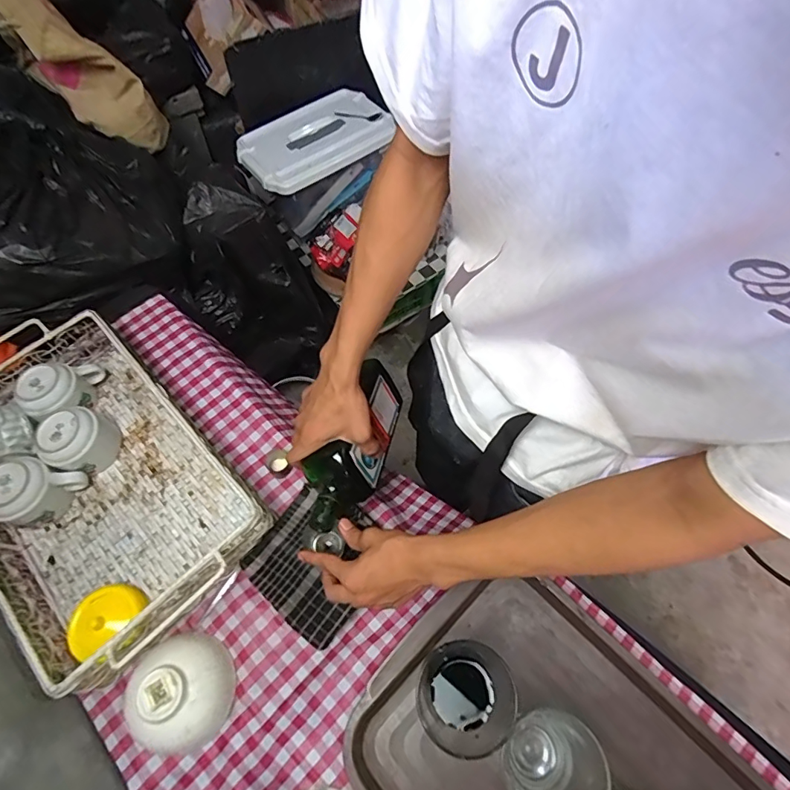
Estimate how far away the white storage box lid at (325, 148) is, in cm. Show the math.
Edges: (251, 175), (386, 111)
Real size ≈ 38.0 cm
Size in pixels = √((386 − 251)² + (175 − 111)²) = 149 px
Focal length ≈ 460 px
Depth = focal length × real size / size in pixels = 460 × 38.0 / 149 = 117.3 cm
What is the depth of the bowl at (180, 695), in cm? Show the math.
Edges: (180, 633), (180, 755)
Real size ≈ 12.6 cm
Size in pixels = 755 − 633 = 122 px
Depth = focal length × real size / size in pixels = 460 × 12.6 / 122 = 47.5 cm
